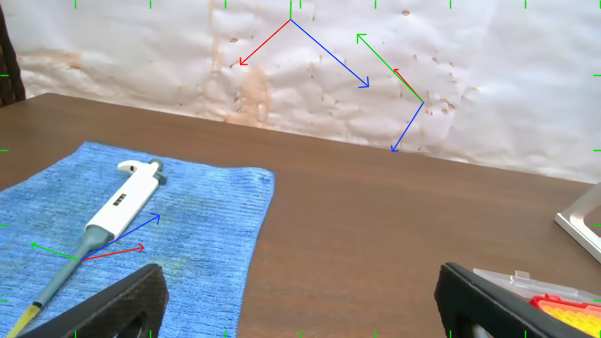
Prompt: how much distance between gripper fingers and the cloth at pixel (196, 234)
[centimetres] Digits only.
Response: 26.6

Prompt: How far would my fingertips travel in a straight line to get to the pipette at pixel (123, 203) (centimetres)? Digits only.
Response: 30.3

